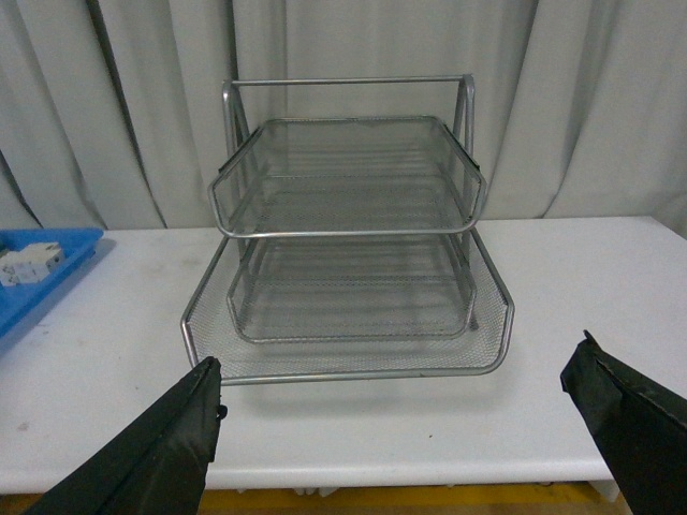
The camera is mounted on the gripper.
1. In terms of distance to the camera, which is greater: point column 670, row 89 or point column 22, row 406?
Point column 670, row 89.
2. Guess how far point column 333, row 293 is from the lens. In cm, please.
57.6 centimeters.
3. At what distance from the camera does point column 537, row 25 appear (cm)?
57.4 centimeters.
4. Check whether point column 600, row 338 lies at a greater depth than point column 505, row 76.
No.
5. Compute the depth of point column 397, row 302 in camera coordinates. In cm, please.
55.7 centimeters.
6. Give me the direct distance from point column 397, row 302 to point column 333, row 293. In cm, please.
8.7 centimeters.
